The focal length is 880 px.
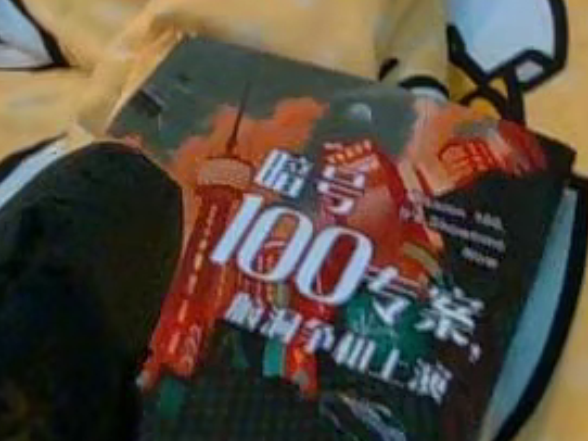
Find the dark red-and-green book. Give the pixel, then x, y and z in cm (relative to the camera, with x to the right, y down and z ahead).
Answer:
(328, 402), at (0.9, 4.4, 22.5)

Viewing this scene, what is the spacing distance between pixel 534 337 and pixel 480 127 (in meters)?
0.07

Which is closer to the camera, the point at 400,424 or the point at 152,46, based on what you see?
the point at 400,424

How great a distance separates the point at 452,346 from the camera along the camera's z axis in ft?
0.75

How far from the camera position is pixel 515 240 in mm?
245

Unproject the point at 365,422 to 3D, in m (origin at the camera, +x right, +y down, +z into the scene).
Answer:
(0.018, 0.048, 0.221)

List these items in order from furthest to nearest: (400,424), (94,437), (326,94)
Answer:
(326,94) → (400,424) → (94,437)

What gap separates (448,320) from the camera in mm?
233

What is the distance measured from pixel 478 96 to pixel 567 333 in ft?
0.34

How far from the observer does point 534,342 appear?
0.811 feet

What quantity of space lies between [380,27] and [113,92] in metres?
0.09

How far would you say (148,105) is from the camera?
28.8 cm

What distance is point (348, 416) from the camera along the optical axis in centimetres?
22.2

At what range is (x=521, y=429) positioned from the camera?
0.774 ft

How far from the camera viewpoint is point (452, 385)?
223 millimetres

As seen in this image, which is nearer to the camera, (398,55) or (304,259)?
(304,259)

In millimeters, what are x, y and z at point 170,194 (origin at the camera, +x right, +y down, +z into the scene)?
(-14, -3, 104)

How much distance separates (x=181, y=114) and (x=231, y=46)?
0.104 ft
